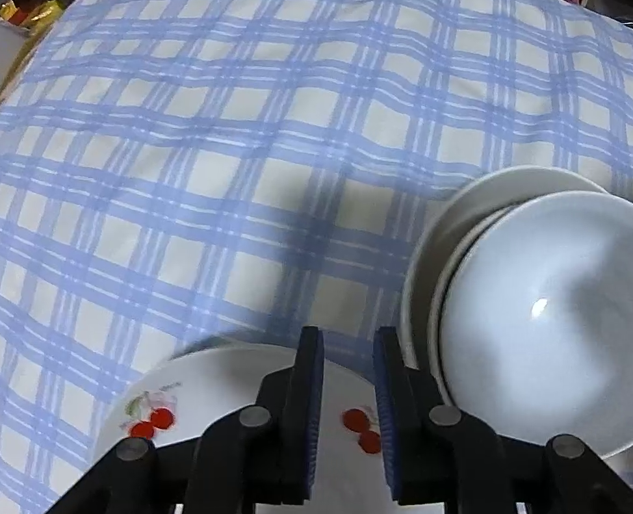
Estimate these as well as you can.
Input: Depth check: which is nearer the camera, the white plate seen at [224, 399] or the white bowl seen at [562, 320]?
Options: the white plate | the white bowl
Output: the white bowl
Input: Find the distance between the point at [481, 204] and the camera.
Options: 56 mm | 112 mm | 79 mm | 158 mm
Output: 158 mm
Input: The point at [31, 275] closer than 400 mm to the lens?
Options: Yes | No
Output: Yes
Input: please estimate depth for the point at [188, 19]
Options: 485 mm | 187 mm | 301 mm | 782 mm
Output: 301 mm
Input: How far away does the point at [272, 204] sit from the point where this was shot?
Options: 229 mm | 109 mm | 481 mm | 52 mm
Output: 229 mm
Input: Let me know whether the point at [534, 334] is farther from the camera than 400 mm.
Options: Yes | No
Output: No
